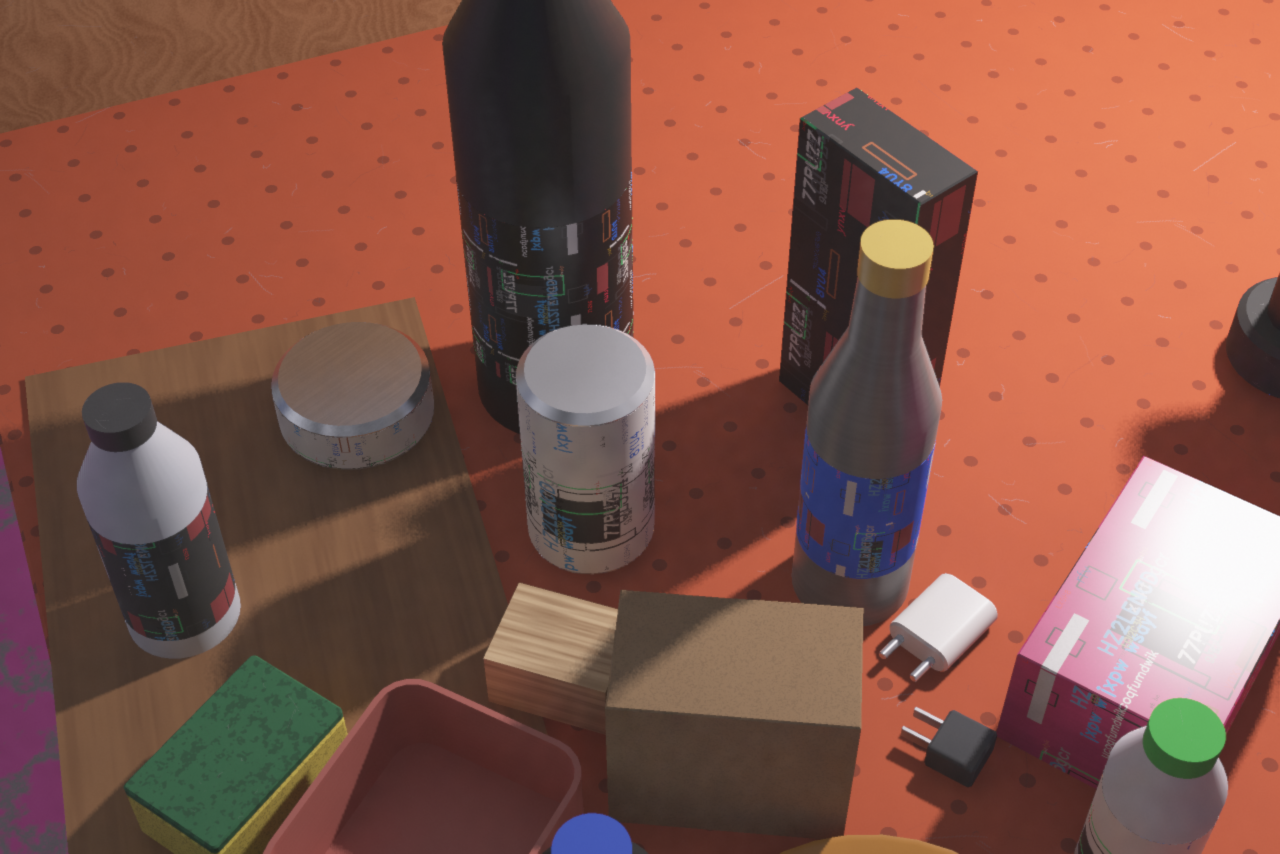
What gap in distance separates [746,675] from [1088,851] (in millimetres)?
170

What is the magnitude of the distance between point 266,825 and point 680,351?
36.8 centimetres

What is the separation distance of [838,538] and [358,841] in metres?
0.262

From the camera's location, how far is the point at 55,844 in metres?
1.731

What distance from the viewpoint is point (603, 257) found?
2.928 feet

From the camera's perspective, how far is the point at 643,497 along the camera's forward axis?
889 mm

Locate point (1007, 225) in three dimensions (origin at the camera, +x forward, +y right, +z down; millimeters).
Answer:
(1093, 225, -123)

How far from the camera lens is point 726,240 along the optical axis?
3.560 feet

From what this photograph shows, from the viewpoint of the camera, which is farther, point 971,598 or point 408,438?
point 408,438

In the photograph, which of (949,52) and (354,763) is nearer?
(354,763)

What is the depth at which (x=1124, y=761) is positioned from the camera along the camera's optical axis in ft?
2.413

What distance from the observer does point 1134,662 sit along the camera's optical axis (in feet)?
2.614

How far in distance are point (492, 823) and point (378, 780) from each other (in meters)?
0.059

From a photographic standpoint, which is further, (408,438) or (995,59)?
(995,59)

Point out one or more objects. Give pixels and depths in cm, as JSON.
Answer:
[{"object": "bottle", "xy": [1160, 785], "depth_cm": 72.0}]

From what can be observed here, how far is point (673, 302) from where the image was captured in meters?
1.049

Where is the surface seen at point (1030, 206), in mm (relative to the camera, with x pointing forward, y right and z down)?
(1105, 241, -136)

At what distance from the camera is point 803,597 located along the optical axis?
0.899 meters
